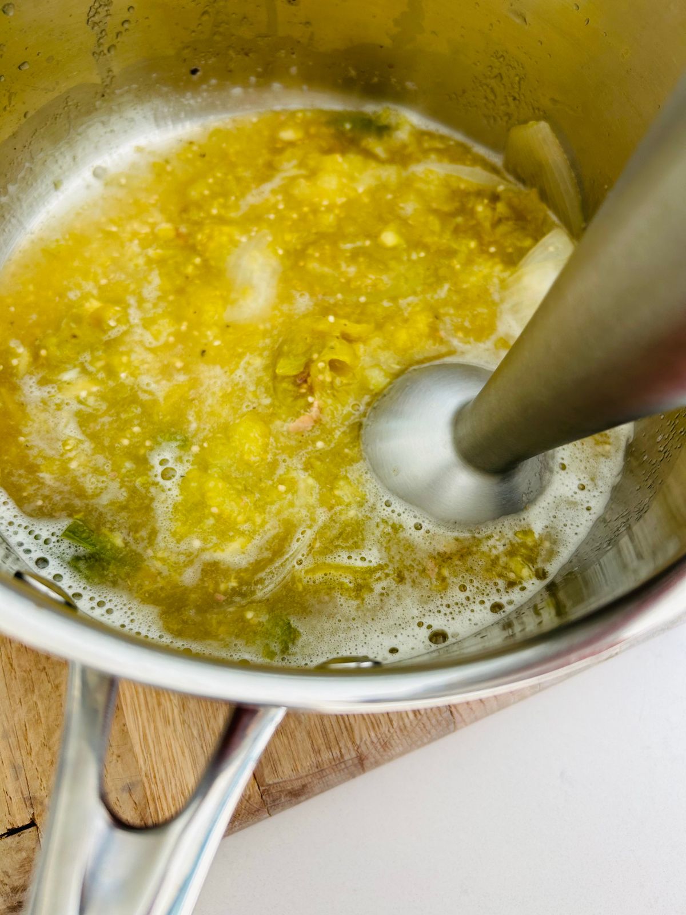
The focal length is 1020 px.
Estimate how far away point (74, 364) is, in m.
0.299
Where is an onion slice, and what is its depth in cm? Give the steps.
Location: (545, 171)
Edges: (518, 126), (581, 231)
Size in the image = sqrt((581 - 518)^2 + (231 - 126)^2) = 122 px
Physical size ≈ 4.0 cm
Depth = focal length * physical size / size in the image = 1020 * 4.0 / 122 = 33.4 cm
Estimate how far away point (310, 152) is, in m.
0.334
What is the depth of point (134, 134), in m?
0.340
